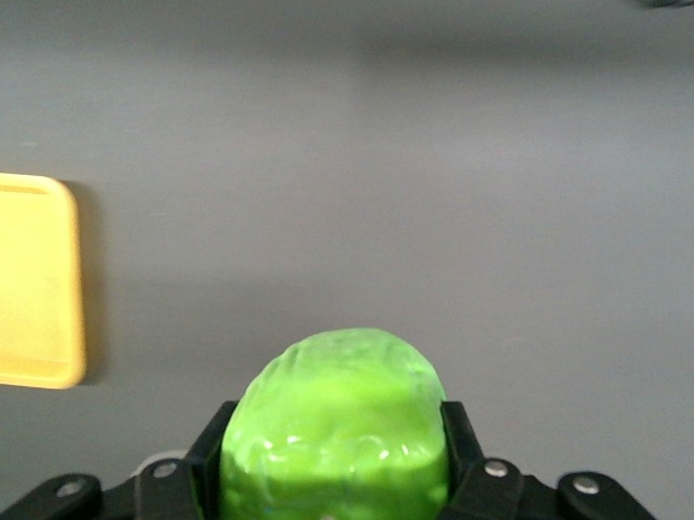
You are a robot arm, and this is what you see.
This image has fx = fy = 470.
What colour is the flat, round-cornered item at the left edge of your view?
Yellow

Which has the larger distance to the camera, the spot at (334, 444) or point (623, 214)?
point (623, 214)

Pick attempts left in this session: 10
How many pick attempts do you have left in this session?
I have 10 pick attempts left in this session.

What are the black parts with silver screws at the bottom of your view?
They are the fingers of my gripper.

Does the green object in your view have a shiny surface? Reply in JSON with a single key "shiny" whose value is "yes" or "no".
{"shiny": "yes"}

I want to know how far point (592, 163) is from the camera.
approx. 50.5 centimetres

